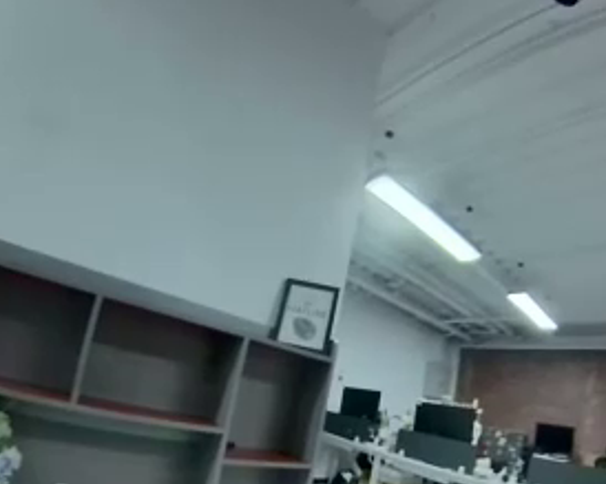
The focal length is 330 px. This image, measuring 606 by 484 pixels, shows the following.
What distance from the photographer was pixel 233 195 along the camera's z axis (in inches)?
36.24

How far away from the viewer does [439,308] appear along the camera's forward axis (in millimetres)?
4734

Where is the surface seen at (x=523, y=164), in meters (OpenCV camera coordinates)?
(1.529, -0.620, 2.197)

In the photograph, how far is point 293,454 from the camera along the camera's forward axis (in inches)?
29.88

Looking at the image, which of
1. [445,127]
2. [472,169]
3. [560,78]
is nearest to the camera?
[560,78]

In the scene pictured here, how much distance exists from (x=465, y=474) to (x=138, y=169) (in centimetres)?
287.6

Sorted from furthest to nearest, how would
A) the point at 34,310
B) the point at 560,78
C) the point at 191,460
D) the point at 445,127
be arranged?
the point at 445,127
the point at 560,78
the point at 191,460
the point at 34,310

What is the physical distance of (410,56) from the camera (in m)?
1.769

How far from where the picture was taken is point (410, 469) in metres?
2.404

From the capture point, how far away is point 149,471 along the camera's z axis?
1.939ft

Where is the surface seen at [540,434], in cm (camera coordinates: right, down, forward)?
(346.1, 251.0, 359.8)

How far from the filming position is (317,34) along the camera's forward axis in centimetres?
132.1

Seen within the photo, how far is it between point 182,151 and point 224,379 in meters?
0.589

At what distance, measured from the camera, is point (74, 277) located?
2.066 feet

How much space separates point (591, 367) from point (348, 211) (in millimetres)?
5203

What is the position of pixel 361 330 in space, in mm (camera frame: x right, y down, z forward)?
(815, 1190, 4426)

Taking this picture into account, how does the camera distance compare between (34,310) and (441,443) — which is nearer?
(34,310)

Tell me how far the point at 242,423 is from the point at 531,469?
2.267 meters

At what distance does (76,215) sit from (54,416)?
0.437 metres

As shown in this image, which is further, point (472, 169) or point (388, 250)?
point (388, 250)

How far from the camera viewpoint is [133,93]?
2.727 ft

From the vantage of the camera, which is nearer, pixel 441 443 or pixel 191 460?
pixel 191 460

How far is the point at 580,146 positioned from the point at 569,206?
69.1cm
